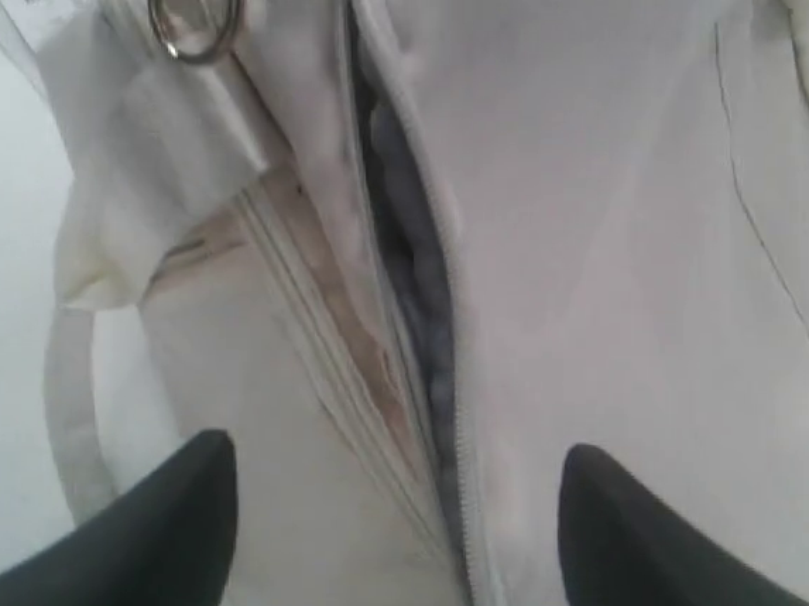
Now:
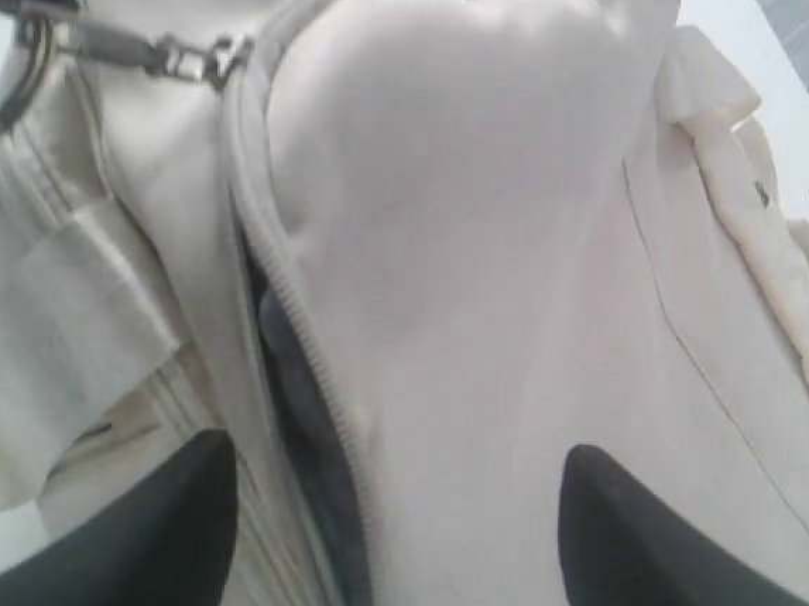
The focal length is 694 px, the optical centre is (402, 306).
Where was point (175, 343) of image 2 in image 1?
[263, 165]
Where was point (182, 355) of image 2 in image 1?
[268, 179]
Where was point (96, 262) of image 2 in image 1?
[197, 87]
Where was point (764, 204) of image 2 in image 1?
out of view
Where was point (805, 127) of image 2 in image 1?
out of view
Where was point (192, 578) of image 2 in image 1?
on the gripper
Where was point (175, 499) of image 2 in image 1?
on the gripper
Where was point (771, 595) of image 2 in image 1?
on the gripper
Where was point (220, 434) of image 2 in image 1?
on the gripper
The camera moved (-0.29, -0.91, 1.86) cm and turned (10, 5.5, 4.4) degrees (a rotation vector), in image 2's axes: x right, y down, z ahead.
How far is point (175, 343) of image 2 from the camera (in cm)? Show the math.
Same point in image 1: (263, 165)
Lens distortion: small
With the camera's turn undone = (263, 165) rotated by (-10, -5.5, -4.4) degrees = (189, 300)
Parallax in y = 300 - 343 = -43 px
Pixels from centre = 300 - 306 = -6 px
Depth = (focal length × move down - pixels from centre × move ahead) / parallax = (694 × (-0.91) - (-6) × 1.86) / (-43) = (-631.54 - (-11.16)) / (-43) = -620.38 / (-43) = 14.4 cm
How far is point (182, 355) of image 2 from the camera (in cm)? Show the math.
Same point in image 1: (268, 179)
Lens distortion: small
With the camera's turn undone = (268, 179) rotated by (-10, -5.5, -4.4) degrees = (195, 313)
Parallax in y = 313 - 355 = -42 px
Pixels from centre = 313 - 306 = 7 px
Depth = (focal length × move down - pixels from centre × move ahead) / parallax = (694 × (-0.91) - 7 × 1.86) / (-42) = (-631.54 - 13.02) / (-42) = -644.56 / (-42) = 15.3 cm
